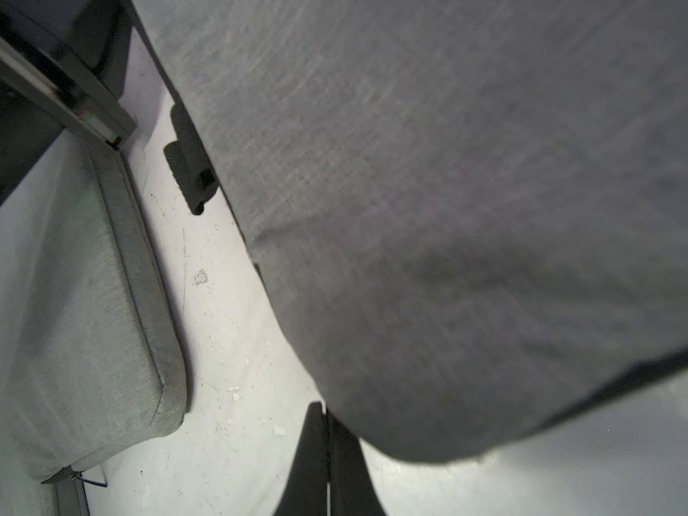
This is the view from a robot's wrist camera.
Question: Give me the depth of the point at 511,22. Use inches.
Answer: About 2.8 inches.

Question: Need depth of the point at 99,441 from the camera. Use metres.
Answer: Close to 0.227 metres.

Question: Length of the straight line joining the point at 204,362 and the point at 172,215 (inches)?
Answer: Just about 3.9 inches.

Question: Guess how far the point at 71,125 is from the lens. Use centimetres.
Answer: Maybe 14.8 centimetres.

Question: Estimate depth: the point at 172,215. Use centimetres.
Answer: Estimated at 20.1 centimetres.

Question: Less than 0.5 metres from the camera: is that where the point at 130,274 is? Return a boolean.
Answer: true

